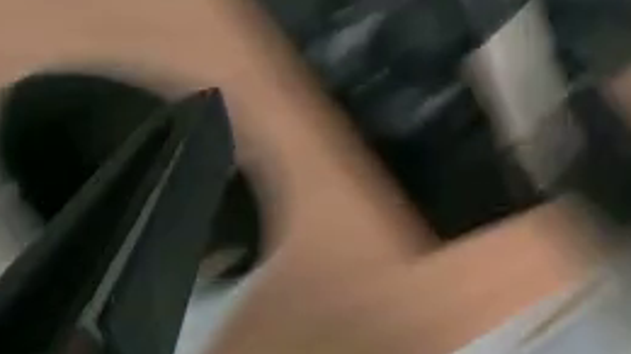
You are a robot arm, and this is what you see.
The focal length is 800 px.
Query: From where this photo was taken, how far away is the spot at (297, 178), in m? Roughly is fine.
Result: That's 0.75 meters.
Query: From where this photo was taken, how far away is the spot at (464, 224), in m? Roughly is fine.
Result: That's 0.85 meters.
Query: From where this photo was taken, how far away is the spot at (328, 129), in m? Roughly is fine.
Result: That's 0.83 meters.
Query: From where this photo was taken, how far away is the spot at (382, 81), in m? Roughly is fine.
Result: That's 0.94 meters.
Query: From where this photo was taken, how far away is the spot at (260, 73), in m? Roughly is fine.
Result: That's 0.83 meters.
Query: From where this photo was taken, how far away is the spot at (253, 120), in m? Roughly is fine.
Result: That's 0.77 meters.
